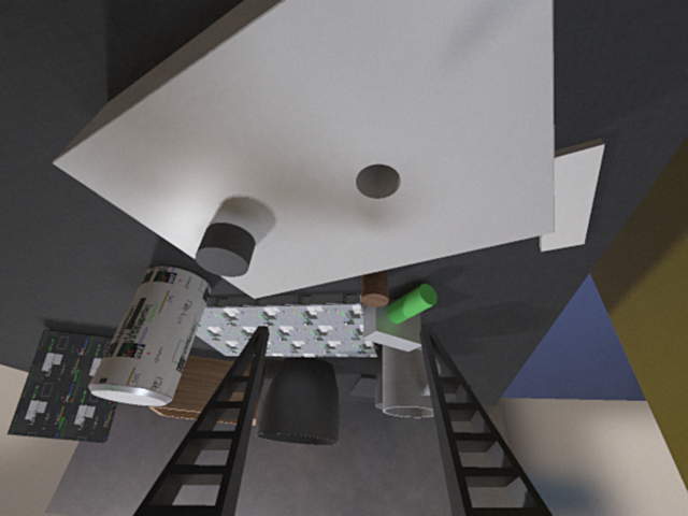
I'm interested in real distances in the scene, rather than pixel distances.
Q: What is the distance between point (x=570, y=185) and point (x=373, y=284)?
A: about 162 mm
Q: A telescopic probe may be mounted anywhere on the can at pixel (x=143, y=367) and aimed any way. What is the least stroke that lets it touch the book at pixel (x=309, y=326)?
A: about 10 mm
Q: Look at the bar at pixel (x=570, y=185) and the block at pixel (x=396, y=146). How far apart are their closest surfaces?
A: about 8 mm
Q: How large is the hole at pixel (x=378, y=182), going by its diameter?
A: about 21 mm
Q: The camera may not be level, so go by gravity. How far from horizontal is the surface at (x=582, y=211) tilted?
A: about 0°
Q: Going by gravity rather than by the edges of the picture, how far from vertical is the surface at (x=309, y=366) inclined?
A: about 18°
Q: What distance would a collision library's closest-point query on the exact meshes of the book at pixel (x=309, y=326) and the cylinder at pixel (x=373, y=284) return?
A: about 30 mm
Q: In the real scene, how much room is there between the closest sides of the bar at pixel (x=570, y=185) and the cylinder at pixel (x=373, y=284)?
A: about 128 mm
